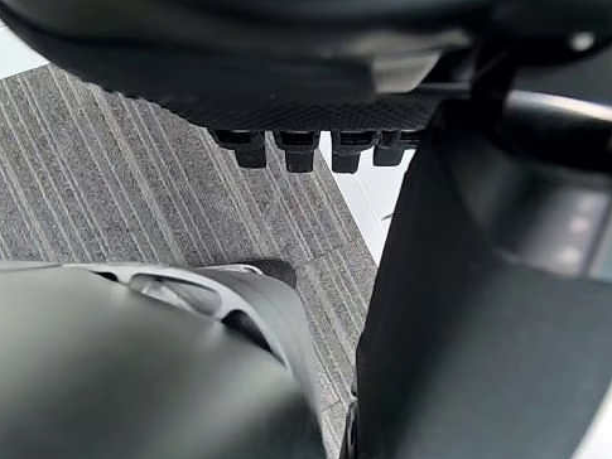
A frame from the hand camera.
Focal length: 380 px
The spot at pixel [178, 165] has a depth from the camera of 59.6 centimeters.
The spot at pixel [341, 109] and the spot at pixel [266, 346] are 8.9 centimeters apart.
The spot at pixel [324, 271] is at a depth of 61.7 centimeters.
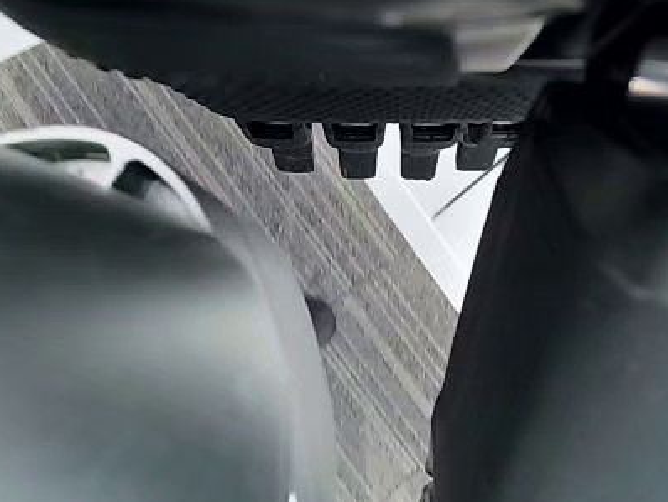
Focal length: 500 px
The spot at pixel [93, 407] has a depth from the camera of 7.9 centimeters.
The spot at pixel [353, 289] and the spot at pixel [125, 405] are 53.0 centimeters apart.
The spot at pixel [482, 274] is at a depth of 5.9 centimeters.
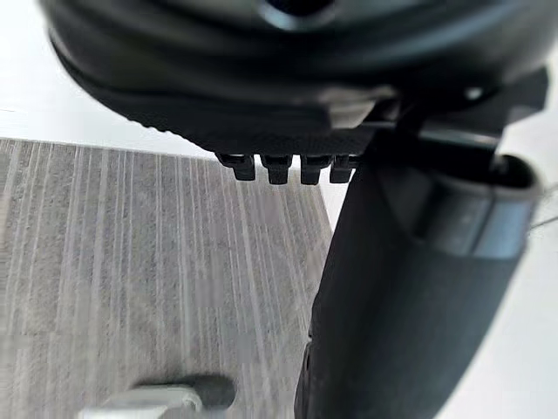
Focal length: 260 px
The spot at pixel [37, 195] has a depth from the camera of 54.6 centimeters.
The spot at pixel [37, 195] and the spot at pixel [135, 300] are 30.6 centimeters apart.
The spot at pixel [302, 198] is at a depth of 83.2 centimeters.
